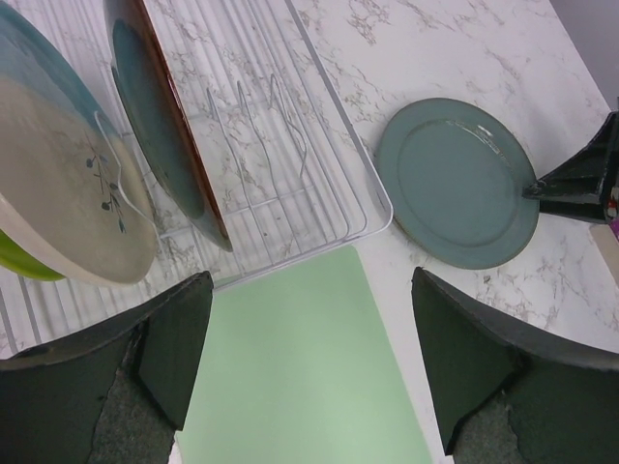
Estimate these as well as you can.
Relative to my fingertips, how far to the side is the dark plate seen at (161, 126) in centimeters? A rough figure will do. Use a full sentence.
=> The side-to-side move that centers the gripper on the dark plate seen at (161, 126) is 8 cm to the left.
Relative to my fingertips, how far to the side is the lime plate seen at (23, 266) in centimeters? A rough figure will do. Use a full sentence.
=> The side-to-side move that centers the gripper on the lime plate seen at (23, 266) is 20 cm to the left.
Relative to my fingertips, how far to the side is the rack seen at (281, 164) in centimeters? A rough figure will do. Use a full sentence.
=> The side-to-side move that centers the gripper on the rack seen at (281, 164) is 3 cm to the left.
Relative to my fingertips, how far to the side is the cream plate seen at (78, 192) in centimeters? A rough figure will do. Use a full sentence.
=> The side-to-side move that centers the gripper on the cream plate seen at (78, 192) is 16 cm to the left.
Relative to my fingertips, how far to the side is the blue plate seen at (30, 67) in centimeters? A rough figure will do. Use a full sentence.
=> The side-to-side move that centers the gripper on the blue plate seen at (30, 67) is 20 cm to the left.
Camera-to-dark plate seen at (161, 126) range in centimeters? A rough figure will do. Use a full sentence.
=> The z-distance from the camera to the dark plate seen at (161, 126) is 20 cm.
fingertips to the cream plate seen at (78, 192), forward component along the tool axis only in centimeters? A rough figure will do. Use a full sentence.
=> Depth-wise, along the approach, the cream plate seen at (78, 192) lies in front of the fingers by 10 cm.
